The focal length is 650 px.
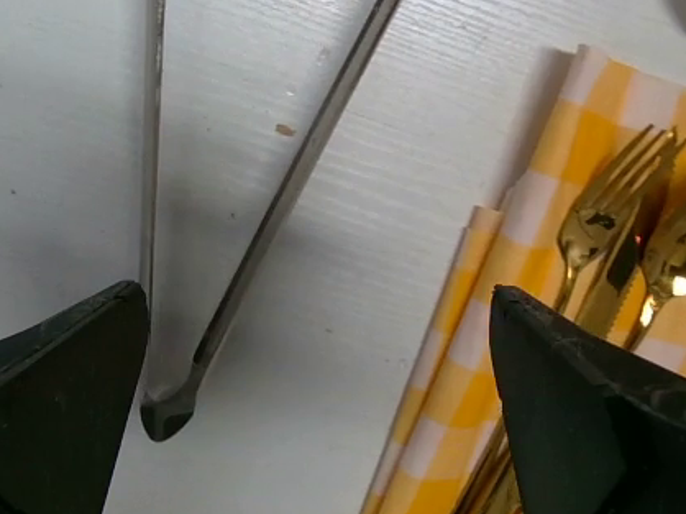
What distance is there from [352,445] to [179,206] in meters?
0.121

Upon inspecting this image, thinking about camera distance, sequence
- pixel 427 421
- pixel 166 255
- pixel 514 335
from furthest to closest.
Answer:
pixel 427 421 → pixel 166 255 → pixel 514 335

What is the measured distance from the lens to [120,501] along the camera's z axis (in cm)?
26.0

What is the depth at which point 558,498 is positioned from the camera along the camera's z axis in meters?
0.103

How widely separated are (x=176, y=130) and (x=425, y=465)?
16.2 centimetres

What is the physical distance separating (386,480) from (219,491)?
6.9cm

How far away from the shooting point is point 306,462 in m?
0.268

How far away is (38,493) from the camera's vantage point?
0.100m

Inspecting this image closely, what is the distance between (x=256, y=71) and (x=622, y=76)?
130 millimetres

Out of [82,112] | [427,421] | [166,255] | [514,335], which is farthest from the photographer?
[427,421]

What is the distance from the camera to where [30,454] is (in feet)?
0.319

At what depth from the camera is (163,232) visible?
22.7cm

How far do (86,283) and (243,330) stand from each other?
5.9cm

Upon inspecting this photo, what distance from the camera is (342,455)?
0.883 feet

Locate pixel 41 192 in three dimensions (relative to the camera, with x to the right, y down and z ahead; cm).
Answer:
(-10.2, -2.2, 21.5)

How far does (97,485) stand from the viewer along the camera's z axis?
0.124 metres

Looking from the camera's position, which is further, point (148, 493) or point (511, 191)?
point (148, 493)

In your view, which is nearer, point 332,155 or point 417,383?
point 332,155

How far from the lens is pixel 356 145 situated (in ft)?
0.748

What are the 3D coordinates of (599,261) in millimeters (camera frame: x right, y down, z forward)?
(101, 2, 253)

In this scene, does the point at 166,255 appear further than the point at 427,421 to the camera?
No

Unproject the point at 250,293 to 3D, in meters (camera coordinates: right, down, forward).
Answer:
(-0.034, 0.013, 0.239)

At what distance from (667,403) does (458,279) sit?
0.167 metres
